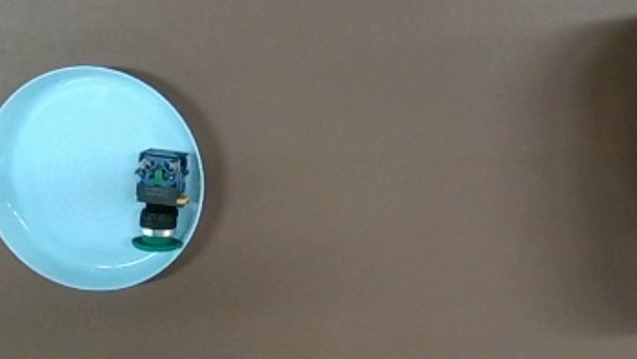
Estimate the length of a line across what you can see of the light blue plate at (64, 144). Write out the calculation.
Physical size ≈ 18.3 cm
Edge pixels: (91, 68), (91, 288)
Size in pixels = 288 − 68 = 220 px
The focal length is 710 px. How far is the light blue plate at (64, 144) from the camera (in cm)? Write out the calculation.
Distance = focal length × physical size / size in pixels = 710 × 18.3 / 220 = 59.1 cm
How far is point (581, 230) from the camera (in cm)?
56.5
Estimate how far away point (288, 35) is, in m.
0.560
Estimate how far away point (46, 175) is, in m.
0.584
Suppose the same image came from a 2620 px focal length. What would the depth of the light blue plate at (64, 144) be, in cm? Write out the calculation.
Distance = focal length × physical size / size in pixels = 2620 × 18.3 / 220 = 217.9 cm
